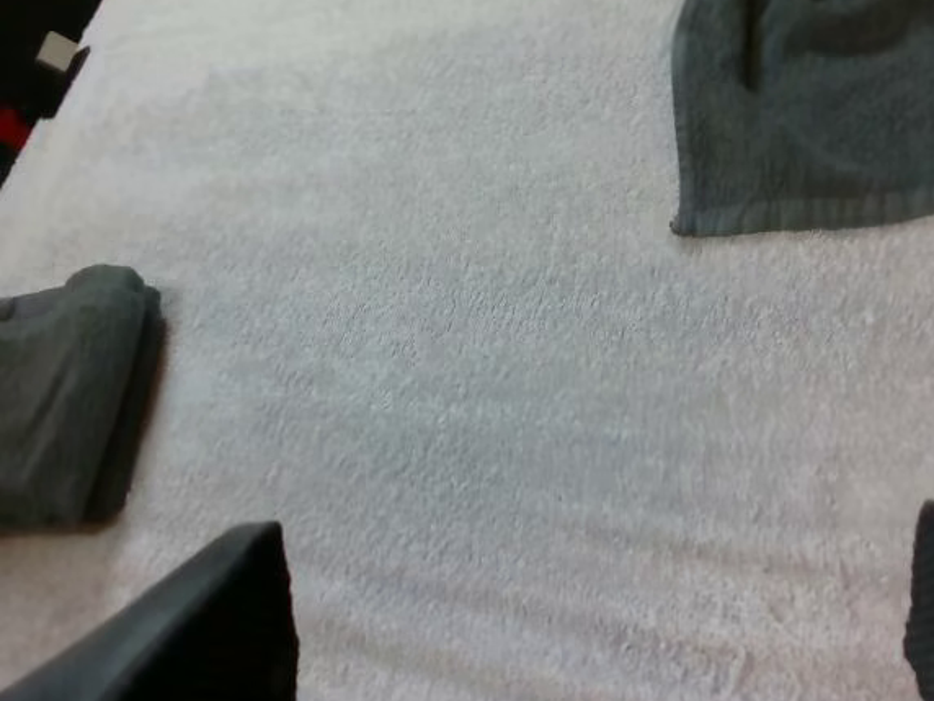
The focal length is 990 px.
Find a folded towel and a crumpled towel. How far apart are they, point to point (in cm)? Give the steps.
Folded towel: pixel (66, 396), depth: about 54.1 cm
Crumpled towel: pixel (858, 85), depth: about 47.2 cm
Difference across the image: about 43.1 cm
Depth difference = 54.1 - 47.2 = 6.9 cm
Total distance = sqrt(difference across the image^2 + depth difference^2) = sqrt(43.1^2 + 6.9^2) = 43.6 cm
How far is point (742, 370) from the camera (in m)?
0.439
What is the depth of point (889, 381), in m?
0.409
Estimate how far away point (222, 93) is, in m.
0.710
